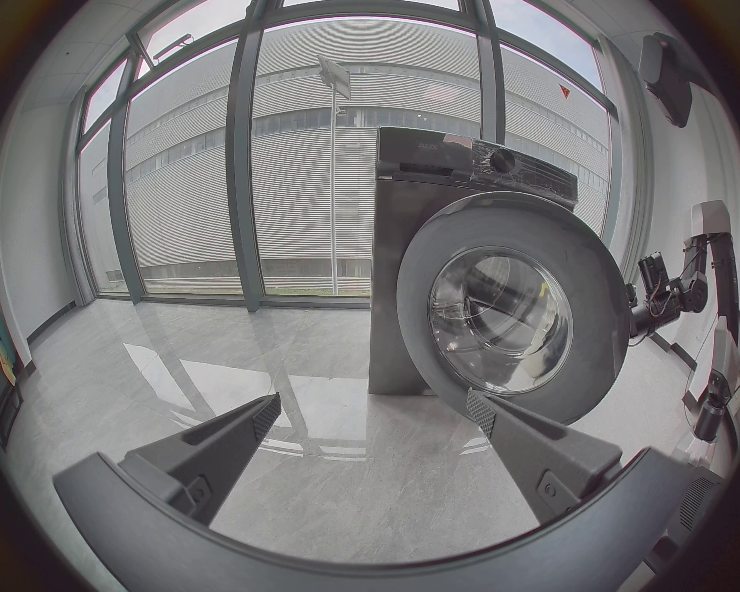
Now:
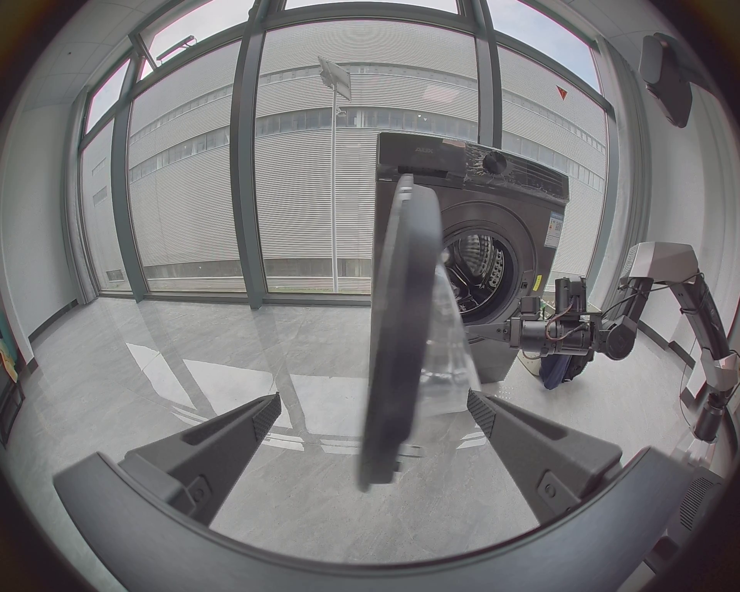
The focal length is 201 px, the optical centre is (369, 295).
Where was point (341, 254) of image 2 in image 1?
[340, 254]
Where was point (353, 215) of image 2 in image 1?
[353, 215]
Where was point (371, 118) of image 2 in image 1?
[371, 118]
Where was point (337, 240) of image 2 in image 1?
[337, 240]
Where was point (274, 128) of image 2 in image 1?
[274, 128]
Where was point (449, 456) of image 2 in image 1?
[451, 467]
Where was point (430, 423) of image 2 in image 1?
[432, 432]
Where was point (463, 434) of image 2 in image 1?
[465, 442]
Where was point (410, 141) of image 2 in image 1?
[413, 137]
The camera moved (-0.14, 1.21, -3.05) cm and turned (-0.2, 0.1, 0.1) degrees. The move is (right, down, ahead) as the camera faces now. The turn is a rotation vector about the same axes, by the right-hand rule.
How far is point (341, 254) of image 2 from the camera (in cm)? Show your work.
Same point in image 1: (340, 254)
Lens distortion: small
Corrected for the turn = (340, 254) rotated by (0.2, -0.1, -0.1) degrees = (340, 253)
Parallax in x = 340 - 341 = -1 px, too small to triangulate
Depth by eye ≈ 127.6 cm
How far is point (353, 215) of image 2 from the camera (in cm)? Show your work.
Same point in image 1: (353, 215)
Lens distortion: small
Corrected for the turn = (353, 215) rotated by (0.2, -0.1, -0.1) degrees = (352, 214)
Parallax in x = 352 - 353 = -1 px, too small to triangulate
Depth by eye ≈ 116.8 cm
